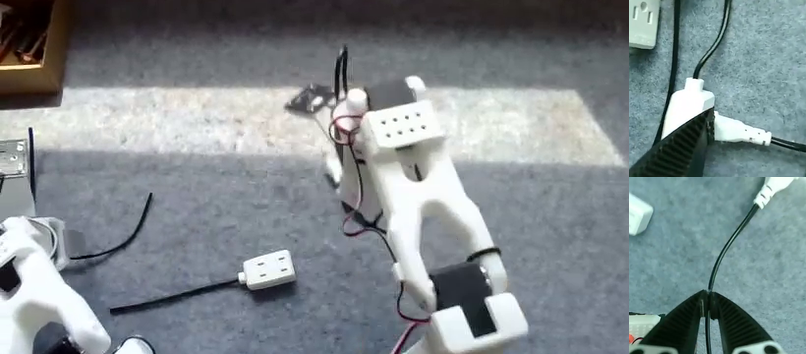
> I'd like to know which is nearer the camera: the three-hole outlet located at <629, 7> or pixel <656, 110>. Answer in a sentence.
The three-hole outlet located at <629, 7> is in front.
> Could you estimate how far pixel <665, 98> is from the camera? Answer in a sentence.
The camera is 15.7 cm from pixel <665, 98>.
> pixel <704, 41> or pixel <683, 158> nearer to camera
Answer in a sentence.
The closer one is pixel <683, 158>.
